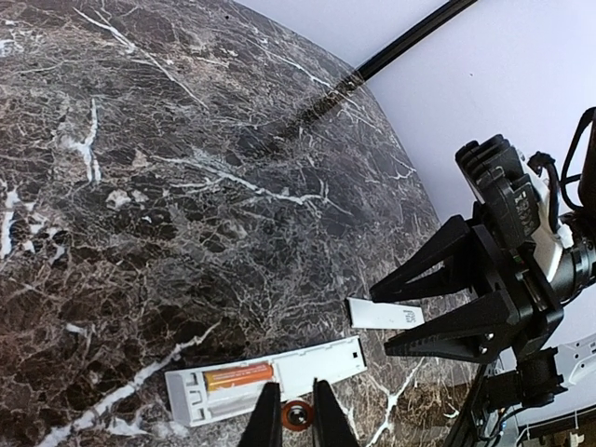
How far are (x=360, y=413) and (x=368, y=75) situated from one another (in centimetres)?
79.1

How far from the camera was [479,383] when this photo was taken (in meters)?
0.425

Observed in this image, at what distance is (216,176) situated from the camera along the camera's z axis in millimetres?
242

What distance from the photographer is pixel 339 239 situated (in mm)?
321

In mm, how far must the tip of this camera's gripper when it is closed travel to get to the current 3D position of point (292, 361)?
98

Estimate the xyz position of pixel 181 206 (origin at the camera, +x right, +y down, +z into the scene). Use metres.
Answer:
(-0.074, -0.012, 0.208)

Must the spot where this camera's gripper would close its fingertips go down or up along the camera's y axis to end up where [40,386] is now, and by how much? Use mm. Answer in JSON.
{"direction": "down", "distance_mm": 21}

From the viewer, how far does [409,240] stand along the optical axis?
45.0cm

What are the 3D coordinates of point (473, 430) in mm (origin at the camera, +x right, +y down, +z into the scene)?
(274, 308, 354)

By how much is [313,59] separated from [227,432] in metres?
0.565

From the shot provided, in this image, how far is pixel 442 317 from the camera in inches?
6.35

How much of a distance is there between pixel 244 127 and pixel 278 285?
6.09 inches

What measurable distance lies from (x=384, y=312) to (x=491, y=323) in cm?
17.9

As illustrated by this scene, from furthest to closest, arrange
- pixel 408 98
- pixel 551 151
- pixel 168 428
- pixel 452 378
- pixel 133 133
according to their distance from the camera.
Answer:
pixel 408 98 → pixel 551 151 → pixel 452 378 → pixel 133 133 → pixel 168 428

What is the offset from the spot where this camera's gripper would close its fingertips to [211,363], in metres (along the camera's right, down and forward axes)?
(-0.049, 0.028, 0.081)

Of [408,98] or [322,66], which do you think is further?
[408,98]

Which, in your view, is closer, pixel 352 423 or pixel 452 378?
pixel 352 423

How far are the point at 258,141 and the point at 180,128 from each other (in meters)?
0.085

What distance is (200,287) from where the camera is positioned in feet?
0.629

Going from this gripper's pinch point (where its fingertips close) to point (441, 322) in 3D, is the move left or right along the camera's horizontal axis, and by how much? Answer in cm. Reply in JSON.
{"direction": "right", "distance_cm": 8.2}

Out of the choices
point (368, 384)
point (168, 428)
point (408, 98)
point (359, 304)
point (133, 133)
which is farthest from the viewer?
point (408, 98)

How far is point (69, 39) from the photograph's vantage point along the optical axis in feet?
0.613

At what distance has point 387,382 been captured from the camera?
0.907ft

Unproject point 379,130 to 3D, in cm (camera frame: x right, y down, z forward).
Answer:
(17.4, -18.3, 58.9)

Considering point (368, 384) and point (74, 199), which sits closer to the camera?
point (74, 199)

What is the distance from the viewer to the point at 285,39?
48.7 cm

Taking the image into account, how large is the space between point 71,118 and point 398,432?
0.379 m
